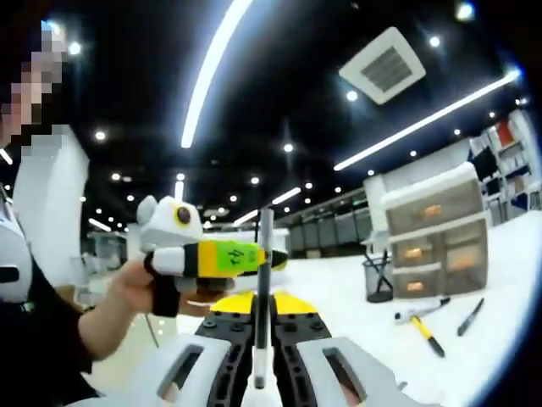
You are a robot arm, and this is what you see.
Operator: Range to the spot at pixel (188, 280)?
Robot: 13.3 centimetres
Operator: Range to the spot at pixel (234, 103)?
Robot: 221.2 centimetres
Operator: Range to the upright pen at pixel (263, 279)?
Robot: 11.5 centimetres
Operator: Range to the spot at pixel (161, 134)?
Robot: 244.8 centimetres
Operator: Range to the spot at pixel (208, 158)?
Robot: 343.4 centimetres
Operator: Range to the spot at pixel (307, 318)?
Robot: 7.7 centimetres
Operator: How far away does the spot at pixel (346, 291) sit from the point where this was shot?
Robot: 46.2 centimetres
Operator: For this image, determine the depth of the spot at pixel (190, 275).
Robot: 11.8 centimetres
